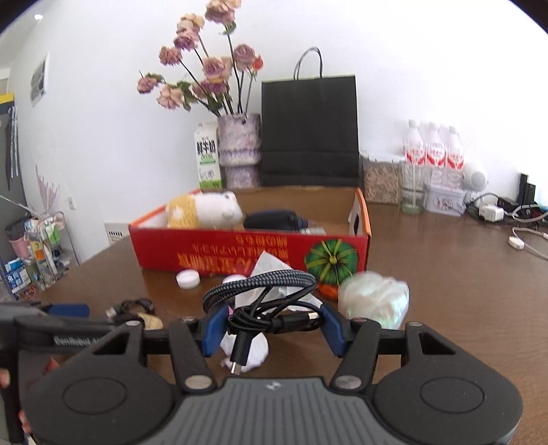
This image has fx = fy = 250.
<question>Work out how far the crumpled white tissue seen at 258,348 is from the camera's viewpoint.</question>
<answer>192 millimetres</answer>
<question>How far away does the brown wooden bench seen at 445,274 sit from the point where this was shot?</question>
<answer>298 millimetres</answer>
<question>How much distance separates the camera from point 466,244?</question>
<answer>374 millimetres</answer>
